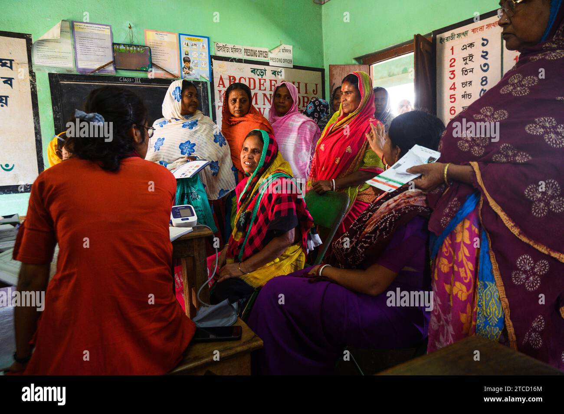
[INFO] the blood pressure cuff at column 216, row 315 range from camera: 144 centimetres
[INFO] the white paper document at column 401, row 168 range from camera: 139 centimetres
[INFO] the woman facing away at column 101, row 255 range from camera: 112 centimetres
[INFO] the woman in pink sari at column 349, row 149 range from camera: 265 centimetres
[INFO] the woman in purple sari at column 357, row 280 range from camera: 146 centimetres
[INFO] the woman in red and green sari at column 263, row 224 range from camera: 184 centimetres
